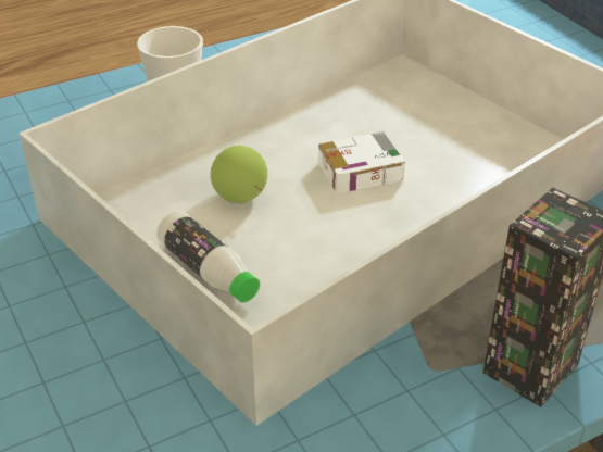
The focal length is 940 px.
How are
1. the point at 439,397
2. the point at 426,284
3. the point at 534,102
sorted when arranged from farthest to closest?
the point at 534,102 → the point at 426,284 → the point at 439,397

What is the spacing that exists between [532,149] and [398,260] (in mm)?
397

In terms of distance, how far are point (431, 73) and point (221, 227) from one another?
448mm

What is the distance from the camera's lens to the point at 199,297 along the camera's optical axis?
83.8cm

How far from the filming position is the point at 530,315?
0.826m

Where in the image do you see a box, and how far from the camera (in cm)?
(547, 293), 79.9 cm

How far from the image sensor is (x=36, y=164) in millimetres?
1023

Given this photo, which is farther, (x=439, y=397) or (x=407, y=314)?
(x=407, y=314)

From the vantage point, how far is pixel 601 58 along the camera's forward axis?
4.566ft

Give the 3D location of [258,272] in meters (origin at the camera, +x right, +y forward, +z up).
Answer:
(-0.047, 1.022, -0.050)

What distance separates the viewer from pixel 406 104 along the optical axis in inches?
50.57

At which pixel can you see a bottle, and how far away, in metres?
[206,255], 0.982 metres

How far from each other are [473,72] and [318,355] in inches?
22.82

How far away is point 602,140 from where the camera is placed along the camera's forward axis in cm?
106.8

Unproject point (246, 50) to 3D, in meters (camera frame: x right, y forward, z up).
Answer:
(-0.069, 1.178, 0.220)

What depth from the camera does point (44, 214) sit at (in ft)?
3.532

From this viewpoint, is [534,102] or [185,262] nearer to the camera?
[185,262]

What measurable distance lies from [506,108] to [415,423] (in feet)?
1.848

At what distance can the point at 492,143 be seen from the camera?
1.211 metres
